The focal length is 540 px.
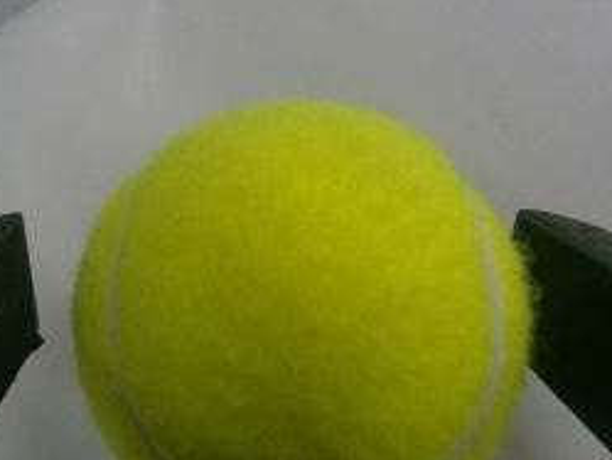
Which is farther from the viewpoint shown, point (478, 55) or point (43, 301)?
point (478, 55)

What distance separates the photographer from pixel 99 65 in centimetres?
13.5

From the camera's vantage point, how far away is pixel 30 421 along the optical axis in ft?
0.366

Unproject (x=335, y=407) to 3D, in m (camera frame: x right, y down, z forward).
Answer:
(0.003, 0.021, 0.062)

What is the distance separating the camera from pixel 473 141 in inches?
5.32

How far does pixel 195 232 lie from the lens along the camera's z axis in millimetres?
69

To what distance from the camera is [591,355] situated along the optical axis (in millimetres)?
83

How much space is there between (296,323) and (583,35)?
0.121 meters

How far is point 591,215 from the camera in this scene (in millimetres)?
132

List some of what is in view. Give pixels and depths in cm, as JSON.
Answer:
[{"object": "ball", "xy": [306, 360], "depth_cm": 6.3}]

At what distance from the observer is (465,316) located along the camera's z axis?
71 mm

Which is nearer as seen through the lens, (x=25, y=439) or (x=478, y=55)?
(x=25, y=439)

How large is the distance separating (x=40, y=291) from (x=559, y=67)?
0.137m

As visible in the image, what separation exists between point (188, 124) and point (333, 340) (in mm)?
86

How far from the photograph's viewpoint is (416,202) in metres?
0.074

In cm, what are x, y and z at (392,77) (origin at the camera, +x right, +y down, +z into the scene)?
(2.1, -3.8, 13.8)

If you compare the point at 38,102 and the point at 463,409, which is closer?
the point at 463,409
